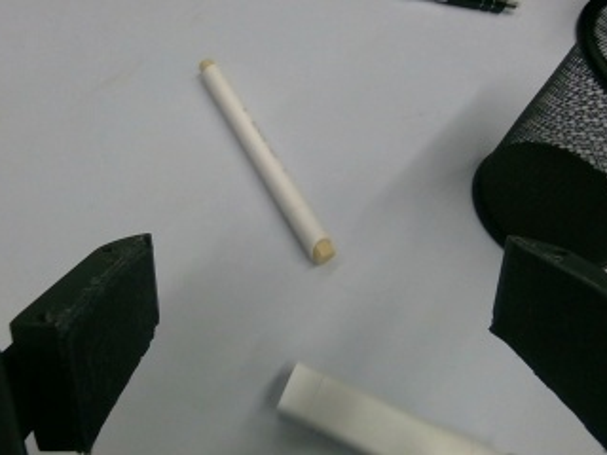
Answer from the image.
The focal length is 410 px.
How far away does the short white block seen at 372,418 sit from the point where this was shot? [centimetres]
15.4 centimetres
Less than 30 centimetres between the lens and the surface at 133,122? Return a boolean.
true
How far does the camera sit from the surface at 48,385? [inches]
2.4 inches
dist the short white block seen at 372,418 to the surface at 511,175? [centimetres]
13.1 centimetres
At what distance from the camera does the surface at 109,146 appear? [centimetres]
22.9 centimetres
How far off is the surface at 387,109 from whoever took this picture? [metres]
0.259 metres
